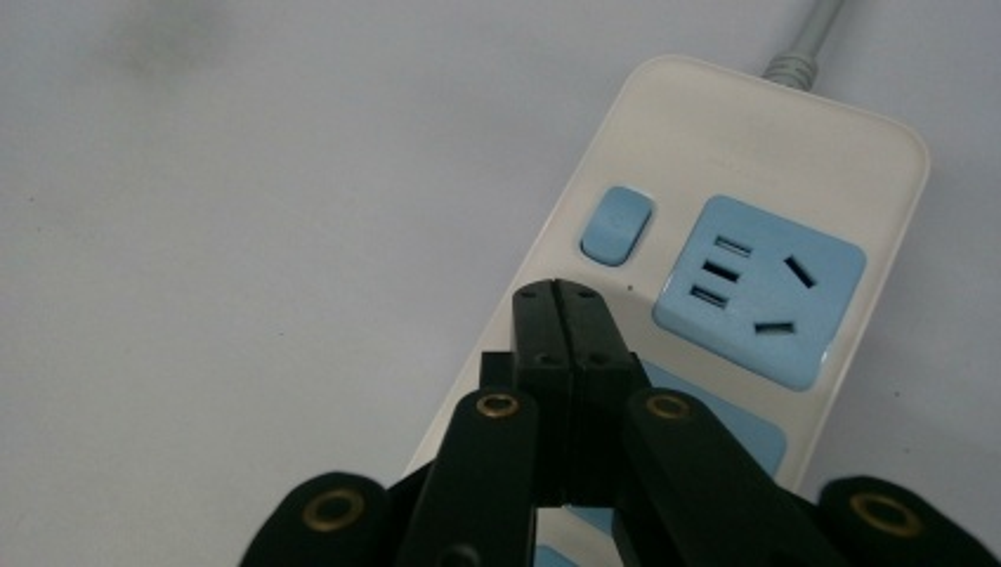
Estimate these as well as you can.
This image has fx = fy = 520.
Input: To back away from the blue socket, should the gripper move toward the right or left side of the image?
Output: left
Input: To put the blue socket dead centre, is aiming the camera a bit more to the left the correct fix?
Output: no
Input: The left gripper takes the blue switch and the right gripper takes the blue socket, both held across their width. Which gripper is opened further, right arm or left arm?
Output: right arm
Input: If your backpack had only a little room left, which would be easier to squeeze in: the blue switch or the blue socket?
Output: the blue switch
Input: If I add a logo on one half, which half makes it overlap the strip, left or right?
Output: right
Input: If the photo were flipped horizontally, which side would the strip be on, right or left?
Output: left
